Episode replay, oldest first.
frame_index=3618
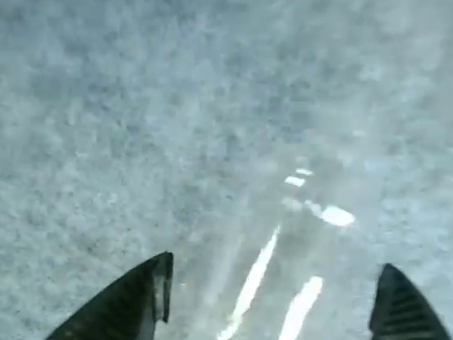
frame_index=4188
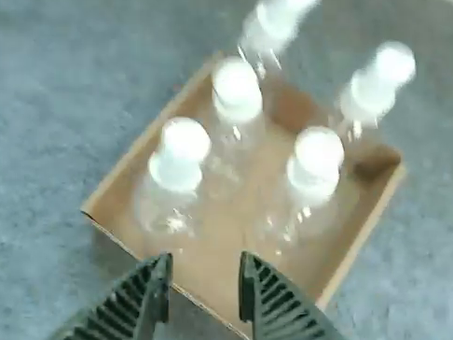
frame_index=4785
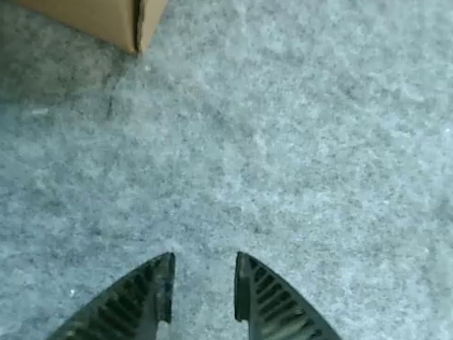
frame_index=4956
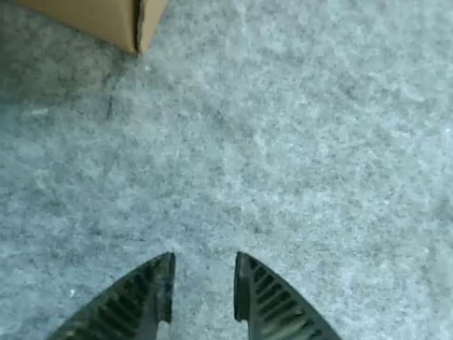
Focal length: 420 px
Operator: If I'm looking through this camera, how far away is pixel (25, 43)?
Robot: Close to 13.3 cm.
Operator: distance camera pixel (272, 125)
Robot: That's 14.3 cm.
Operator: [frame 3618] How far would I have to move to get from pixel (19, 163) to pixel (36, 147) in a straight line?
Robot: Straight line: 1.0 cm.
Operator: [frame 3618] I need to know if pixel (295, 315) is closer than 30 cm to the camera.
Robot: yes
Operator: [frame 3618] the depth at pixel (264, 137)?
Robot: Pixel (264, 137) sits about 13.8 cm away.
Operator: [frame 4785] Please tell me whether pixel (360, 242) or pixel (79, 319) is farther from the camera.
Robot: That's pixel (360, 242).
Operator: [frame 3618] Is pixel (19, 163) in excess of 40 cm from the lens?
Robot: no
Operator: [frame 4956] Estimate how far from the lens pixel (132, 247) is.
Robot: Depth: 13.0 cm.
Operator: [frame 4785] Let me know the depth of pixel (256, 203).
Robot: Depth: 13.9 cm.
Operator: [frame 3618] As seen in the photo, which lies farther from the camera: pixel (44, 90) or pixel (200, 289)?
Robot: Pixel (200, 289) sits farther back.
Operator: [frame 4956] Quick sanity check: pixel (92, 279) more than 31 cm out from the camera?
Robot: no
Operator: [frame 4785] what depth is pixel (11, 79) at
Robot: The depth is 13.1 cm.
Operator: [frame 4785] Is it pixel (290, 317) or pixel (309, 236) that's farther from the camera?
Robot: Pixel (309, 236) is farther.
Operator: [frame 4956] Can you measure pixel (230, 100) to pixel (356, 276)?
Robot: I get 7.2 cm.
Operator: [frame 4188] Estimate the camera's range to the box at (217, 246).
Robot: I'd estimate 28.7 cm.
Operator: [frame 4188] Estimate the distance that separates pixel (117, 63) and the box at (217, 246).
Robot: Somewhere around 16.9 cm.
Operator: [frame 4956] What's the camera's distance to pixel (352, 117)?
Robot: Maybe 14.9 cm.
